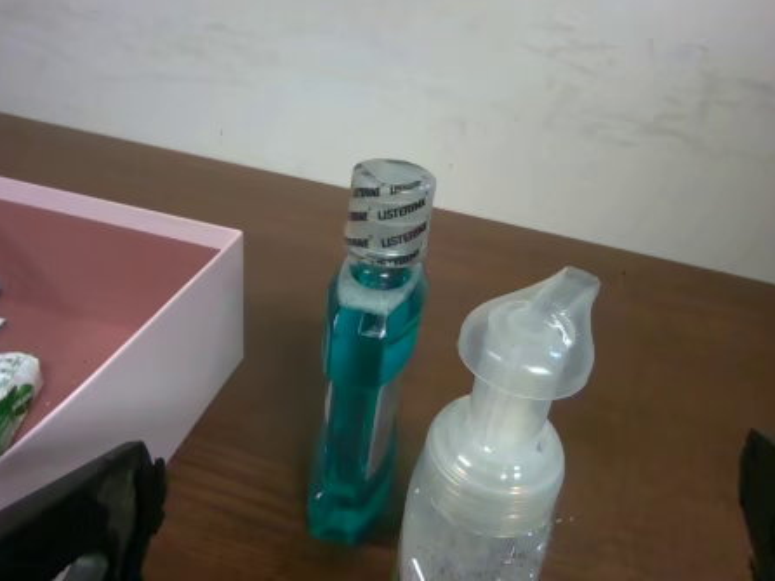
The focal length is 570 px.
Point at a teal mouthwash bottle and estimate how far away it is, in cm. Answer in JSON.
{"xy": [379, 286], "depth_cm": 21.2}
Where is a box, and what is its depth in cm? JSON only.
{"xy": [115, 303], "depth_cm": 36.2}
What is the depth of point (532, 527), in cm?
16.2
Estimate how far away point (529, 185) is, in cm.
61.2
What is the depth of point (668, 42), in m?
0.53
